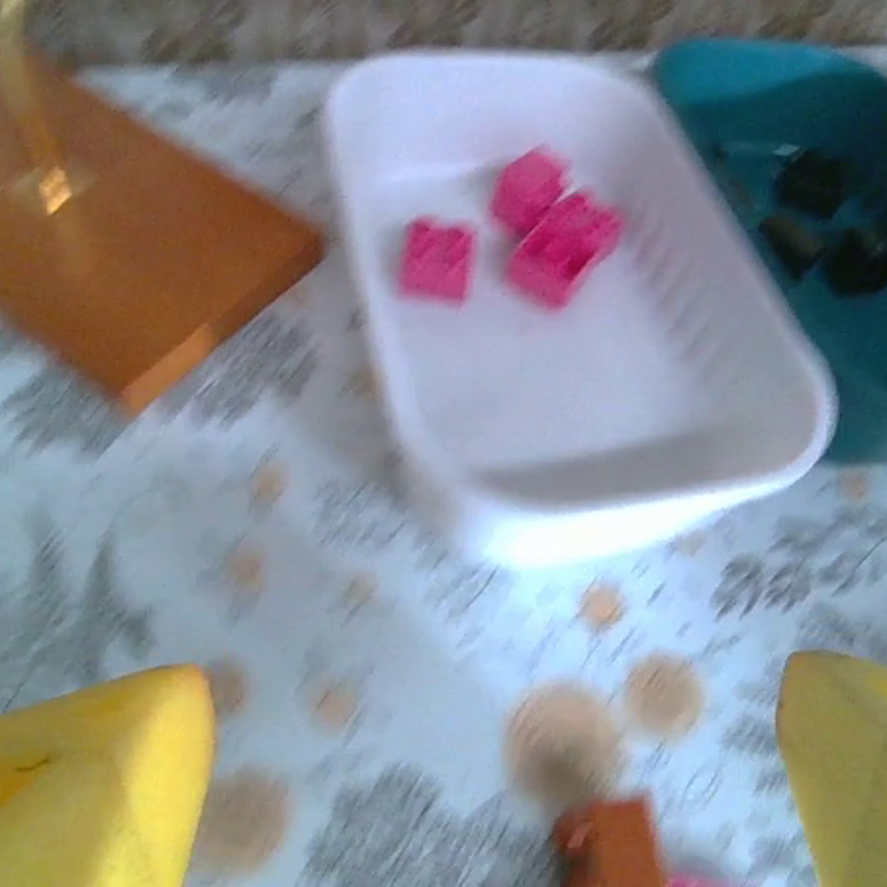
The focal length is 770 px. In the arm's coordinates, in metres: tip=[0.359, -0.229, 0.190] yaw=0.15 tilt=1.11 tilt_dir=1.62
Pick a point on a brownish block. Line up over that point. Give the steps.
Brownish block: at (609, 852)
Where the gripper would land: (387, 867)
Gap right in the picture ≈ 0.060 m
Gap up in the picture ≈ 0.001 m
Picture right, in the arm's axes = (cos(yaw), sin(yaw)) = (cos(0.15), sin(0.15)) = (0.989, 0.149)
Picture up, in the arm's axes = (-sin(yaw), cos(yaw)) = (-0.149, 0.989)
Move = gap right · picture right + gap up · picture up = 0.060 · (0.989, 0.149) + 0.001 · (-0.149, 0.989) = (0.059, 0.010) m
Target = tip + move = (0.359, -0.229) + (0.059, 0.010) = (0.418, -0.219) m
Length of the move = √(0.059² + 0.010²) = 0.060 m
Lined up before moving (within 0.02 m)? 0.060 ≥ 0.02, so no
